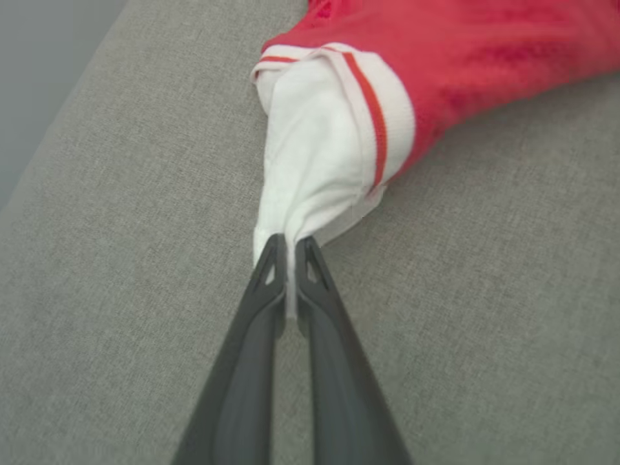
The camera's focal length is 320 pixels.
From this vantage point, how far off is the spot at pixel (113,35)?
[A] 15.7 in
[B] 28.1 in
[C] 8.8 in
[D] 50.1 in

[C] 8.8 in

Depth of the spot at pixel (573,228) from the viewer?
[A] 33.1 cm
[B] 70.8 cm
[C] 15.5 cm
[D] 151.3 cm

[C] 15.5 cm

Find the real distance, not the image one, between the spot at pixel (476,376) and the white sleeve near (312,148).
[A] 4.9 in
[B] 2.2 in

[A] 4.9 in

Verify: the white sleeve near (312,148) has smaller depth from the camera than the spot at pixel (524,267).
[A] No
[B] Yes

[B] Yes

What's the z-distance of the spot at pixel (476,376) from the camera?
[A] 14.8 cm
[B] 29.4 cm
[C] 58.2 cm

[A] 14.8 cm

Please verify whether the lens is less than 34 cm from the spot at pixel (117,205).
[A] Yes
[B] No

[A] Yes

